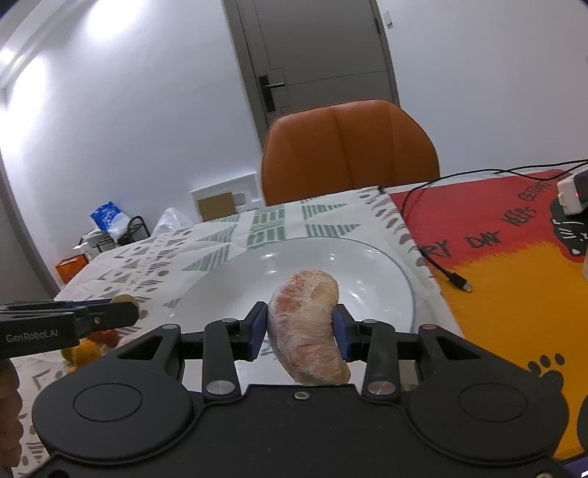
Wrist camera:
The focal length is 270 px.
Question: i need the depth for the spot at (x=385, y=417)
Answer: Depth: 4.6 cm.

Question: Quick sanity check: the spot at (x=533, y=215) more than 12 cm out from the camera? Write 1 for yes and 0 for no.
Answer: 1

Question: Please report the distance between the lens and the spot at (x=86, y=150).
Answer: 154.1 cm, roughly.

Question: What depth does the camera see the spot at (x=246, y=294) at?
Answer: It's 27.7 cm away.

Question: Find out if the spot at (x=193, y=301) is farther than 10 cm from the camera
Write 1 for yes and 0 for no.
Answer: 1

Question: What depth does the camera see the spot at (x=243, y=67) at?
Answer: 137.2 cm, roughly.

